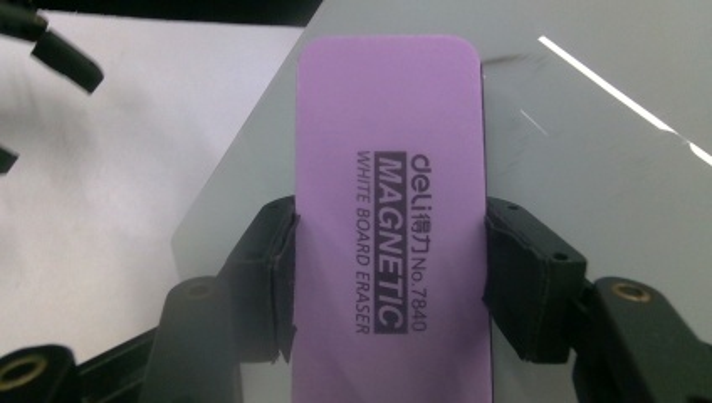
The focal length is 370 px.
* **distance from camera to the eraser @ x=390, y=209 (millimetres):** 83
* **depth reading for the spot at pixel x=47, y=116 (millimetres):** 285
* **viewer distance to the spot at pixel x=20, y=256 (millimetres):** 219
